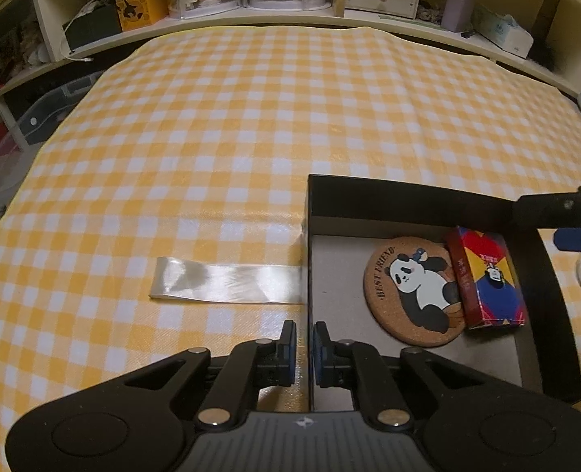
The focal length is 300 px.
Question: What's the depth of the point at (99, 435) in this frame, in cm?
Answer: 4.3

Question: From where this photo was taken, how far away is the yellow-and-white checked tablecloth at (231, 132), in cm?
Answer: 32.0

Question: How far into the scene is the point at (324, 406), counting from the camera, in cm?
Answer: 17.9

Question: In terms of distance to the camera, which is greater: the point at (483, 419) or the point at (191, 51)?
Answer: point at (191, 51)

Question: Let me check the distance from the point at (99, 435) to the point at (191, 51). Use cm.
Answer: 54.1

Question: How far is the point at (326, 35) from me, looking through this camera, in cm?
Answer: 46.7

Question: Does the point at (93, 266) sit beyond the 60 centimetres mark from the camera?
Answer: No.

